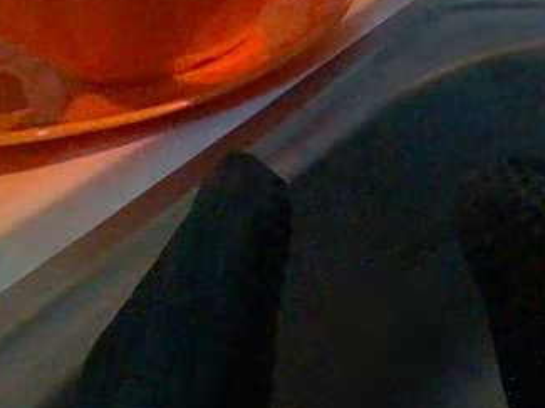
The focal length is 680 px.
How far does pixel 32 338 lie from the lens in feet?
0.559

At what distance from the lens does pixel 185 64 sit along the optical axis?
0.293 meters

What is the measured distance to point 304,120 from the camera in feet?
0.796

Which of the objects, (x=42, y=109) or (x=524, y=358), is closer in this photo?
(x=524, y=358)

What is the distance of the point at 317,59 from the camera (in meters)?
0.288

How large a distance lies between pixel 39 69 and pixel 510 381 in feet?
0.991

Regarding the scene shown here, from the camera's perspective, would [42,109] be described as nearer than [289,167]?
No

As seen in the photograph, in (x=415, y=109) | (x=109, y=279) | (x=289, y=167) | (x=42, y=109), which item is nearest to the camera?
(x=109, y=279)

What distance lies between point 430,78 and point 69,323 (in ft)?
0.525

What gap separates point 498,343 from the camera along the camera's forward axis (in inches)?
3.52

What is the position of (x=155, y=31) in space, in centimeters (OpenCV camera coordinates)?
(-4.6, -6.9, 26.3)

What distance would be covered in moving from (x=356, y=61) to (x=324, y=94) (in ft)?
0.103

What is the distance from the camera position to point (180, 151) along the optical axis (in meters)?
0.245

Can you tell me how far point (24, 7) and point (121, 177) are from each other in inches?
2.81

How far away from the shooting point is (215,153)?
9.04 inches

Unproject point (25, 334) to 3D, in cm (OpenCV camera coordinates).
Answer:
(-5.9, 3.1, 17.1)

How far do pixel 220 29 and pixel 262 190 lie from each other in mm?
201

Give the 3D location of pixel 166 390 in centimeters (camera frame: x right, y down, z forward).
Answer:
(-0.9, 1.7, 6.4)

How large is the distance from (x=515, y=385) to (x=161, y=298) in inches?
1.79

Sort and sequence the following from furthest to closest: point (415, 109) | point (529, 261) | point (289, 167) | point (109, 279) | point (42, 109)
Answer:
1. point (42, 109)
2. point (415, 109)
3. point (289, 167)
4. point (109, 279)
5. point (529, 261)

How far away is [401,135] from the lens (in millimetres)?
249

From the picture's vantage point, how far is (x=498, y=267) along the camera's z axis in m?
0.087

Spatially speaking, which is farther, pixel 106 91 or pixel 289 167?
pixel 106 91
